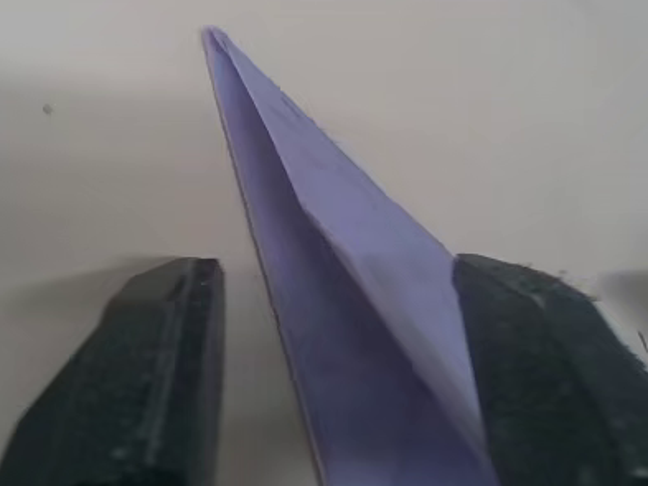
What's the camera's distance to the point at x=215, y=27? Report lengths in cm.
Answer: 13.5 centimeters
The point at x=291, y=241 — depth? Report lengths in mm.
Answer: 122 millimeters
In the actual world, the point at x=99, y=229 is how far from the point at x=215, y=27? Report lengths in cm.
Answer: 5.2 centimeters
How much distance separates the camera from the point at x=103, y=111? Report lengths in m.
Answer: 0.118 meters
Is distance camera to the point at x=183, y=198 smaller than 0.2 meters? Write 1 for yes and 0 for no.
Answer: 1
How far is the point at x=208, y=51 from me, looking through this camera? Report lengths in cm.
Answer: 13.2 centimeters
